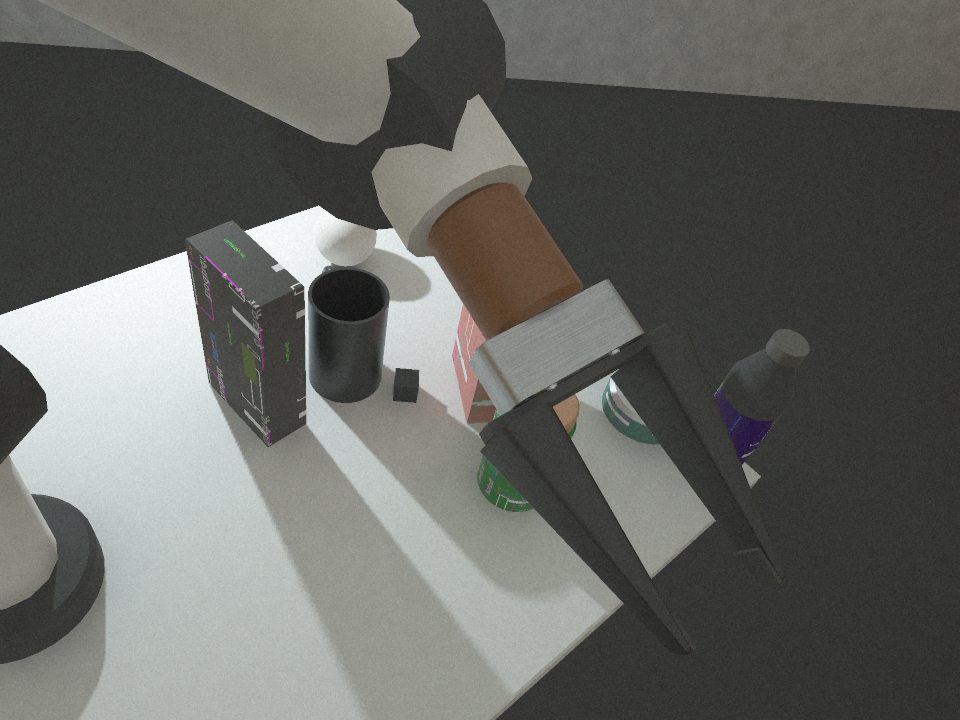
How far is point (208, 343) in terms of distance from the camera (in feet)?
2.043

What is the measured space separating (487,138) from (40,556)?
40.8 cm

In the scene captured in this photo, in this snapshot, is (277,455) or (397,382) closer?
(277,455)

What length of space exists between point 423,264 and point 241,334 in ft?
1.018

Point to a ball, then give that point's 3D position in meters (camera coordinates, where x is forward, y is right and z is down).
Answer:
(343,240), at (0.760, -0.141, -0.123)

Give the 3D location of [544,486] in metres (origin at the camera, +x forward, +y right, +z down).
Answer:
(0.289, 0.025, 0.050)

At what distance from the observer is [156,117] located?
2375 mm

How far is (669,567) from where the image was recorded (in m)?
1.610

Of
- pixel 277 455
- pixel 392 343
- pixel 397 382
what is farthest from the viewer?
pixel 392 343

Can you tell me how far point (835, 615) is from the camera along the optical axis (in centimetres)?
160.1

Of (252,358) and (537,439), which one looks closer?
(537,439)

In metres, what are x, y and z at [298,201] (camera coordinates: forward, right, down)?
(2.217, -0.547, -0.477)

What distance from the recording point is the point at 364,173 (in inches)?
13.04

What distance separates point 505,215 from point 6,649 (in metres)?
0.439

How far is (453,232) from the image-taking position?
0.317m

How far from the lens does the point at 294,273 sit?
2.584 feet

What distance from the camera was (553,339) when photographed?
31.1cm

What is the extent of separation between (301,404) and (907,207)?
2861 millimetres

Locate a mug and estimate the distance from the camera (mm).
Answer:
(346, 343), 625 mm
